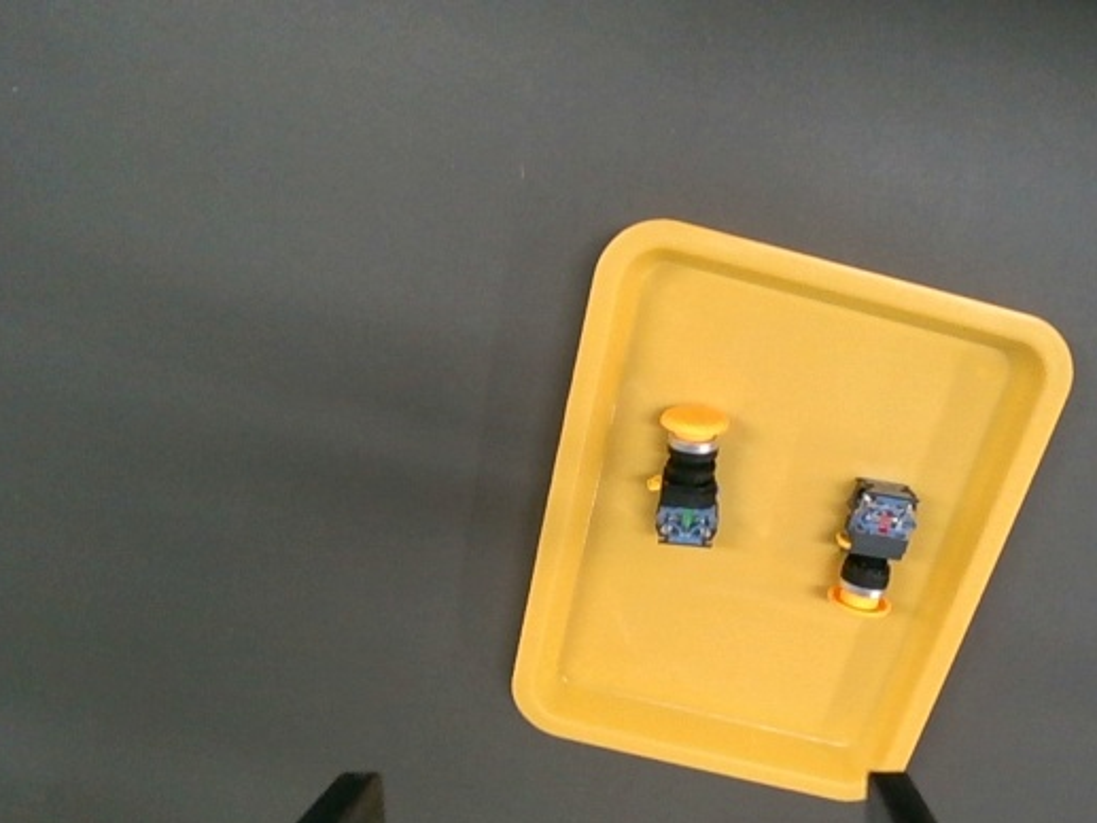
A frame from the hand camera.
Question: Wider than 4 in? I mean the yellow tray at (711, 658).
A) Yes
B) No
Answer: A) Yes

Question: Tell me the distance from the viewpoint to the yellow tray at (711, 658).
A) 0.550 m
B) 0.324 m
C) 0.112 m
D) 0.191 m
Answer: A) 0.550 m

